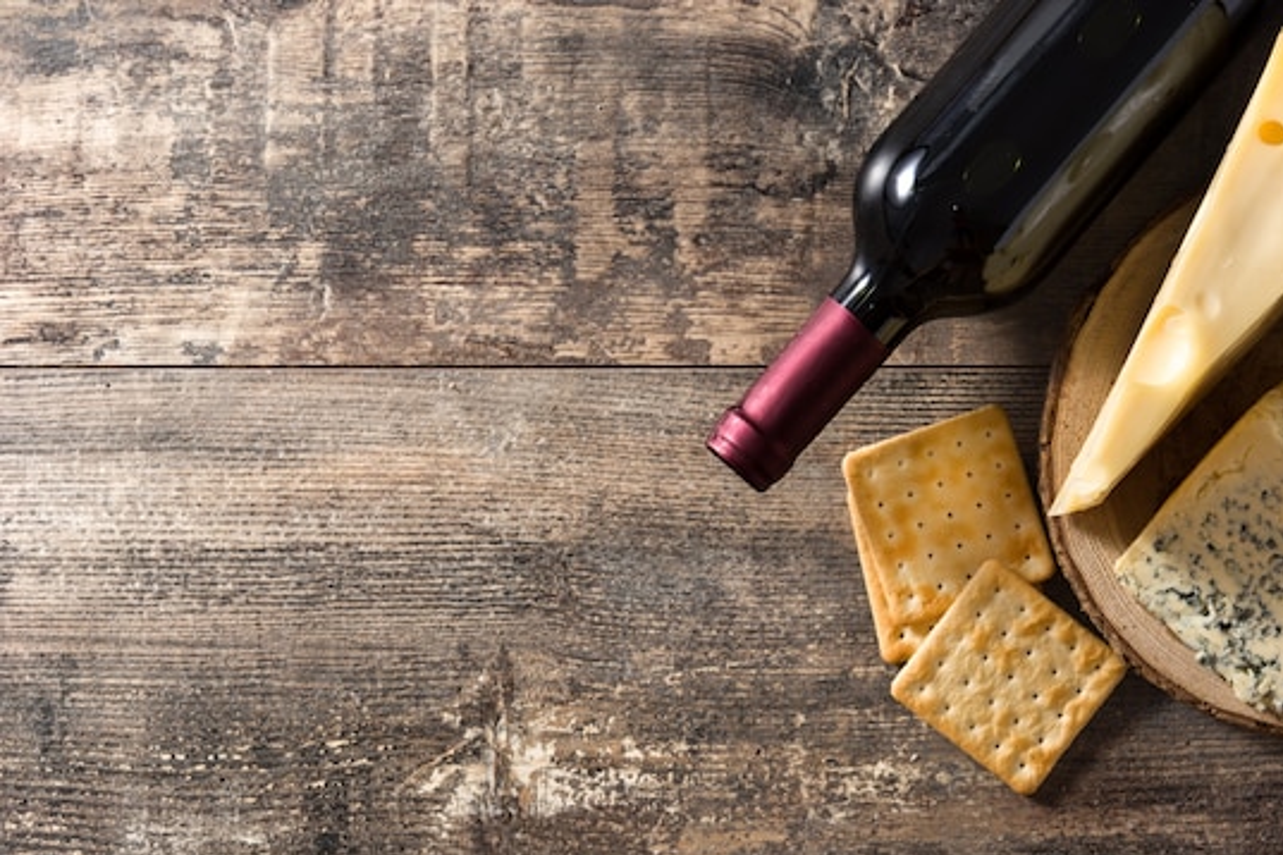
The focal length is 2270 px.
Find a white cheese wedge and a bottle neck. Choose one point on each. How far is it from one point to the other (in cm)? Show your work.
White cheese wedge: at (1250, 242), depth ≈ 79.4 cm
Bottle neck: at (796, 395), depth ≈ 77.2 cm
Gap across the image ≈ 16.9 cm
Depth gap = 79.4 − 77.2 = 2.2 cm
Straight-line distance = √(gap across the image² + depth gap²) = √(16.9² + 2.2²) = 17.0 cm
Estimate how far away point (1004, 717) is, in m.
0.892
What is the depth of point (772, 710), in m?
0.912
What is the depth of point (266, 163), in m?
0.918
